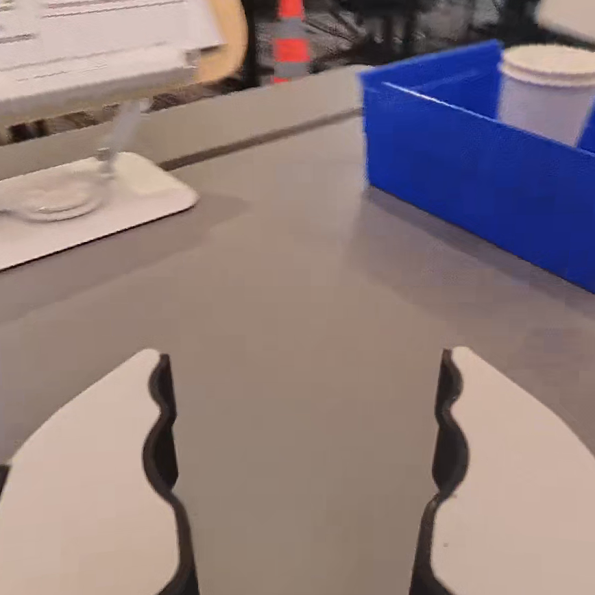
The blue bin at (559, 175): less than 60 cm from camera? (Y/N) Y.
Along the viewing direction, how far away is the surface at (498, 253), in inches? Depth: 19.2 in.
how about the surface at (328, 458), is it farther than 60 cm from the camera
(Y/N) N.
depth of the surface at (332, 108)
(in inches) The camera is 31.4 in from the surface at (332, 108).
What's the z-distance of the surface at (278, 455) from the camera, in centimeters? I'd say 30.5 cm.
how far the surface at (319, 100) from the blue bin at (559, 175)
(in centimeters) 47.7 cm
